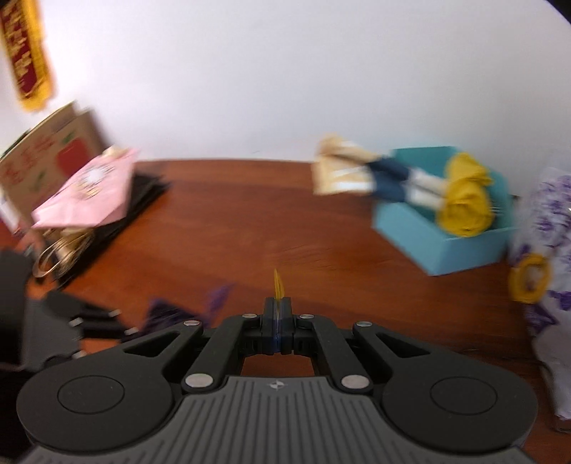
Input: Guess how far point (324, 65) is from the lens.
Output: 16 inches
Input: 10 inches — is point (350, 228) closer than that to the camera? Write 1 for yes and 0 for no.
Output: 0
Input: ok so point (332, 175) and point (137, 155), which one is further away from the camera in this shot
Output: point (137, 155)
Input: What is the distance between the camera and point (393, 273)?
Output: 14 inches
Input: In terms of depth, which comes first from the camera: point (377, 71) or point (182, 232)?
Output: point (377, 71)
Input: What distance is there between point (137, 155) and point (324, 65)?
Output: 28 inches
